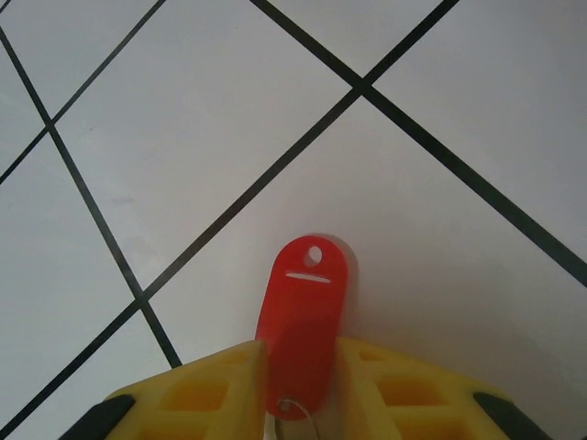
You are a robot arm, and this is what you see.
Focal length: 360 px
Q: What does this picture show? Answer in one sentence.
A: A red plastic tag with a hole and a slot lies between two yellow gripper fingers, above white tiles with dark grout lines.
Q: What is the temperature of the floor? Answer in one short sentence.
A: I can't tell the floor's temperature from a photo.
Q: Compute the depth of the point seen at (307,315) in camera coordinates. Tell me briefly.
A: That's 96 mm.
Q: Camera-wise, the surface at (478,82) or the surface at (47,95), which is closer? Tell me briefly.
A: The surface at (478,82).
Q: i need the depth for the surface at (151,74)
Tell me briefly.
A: Roughly 145 mm.
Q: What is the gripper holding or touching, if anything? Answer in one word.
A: Tag
